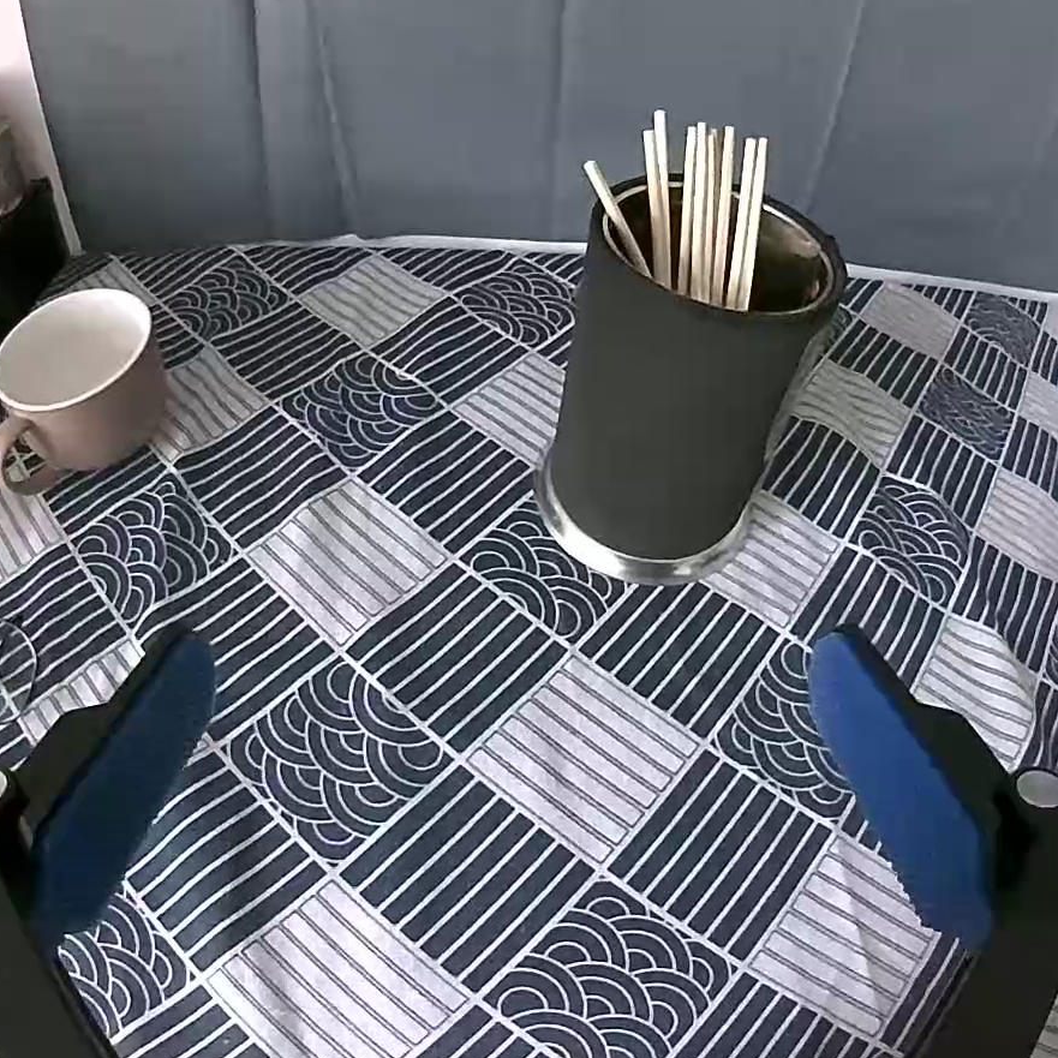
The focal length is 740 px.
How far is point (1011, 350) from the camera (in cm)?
52.3
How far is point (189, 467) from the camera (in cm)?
38.4
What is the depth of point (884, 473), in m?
0.420
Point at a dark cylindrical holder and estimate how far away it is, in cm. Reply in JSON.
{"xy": [674, 387], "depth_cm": 27.8}
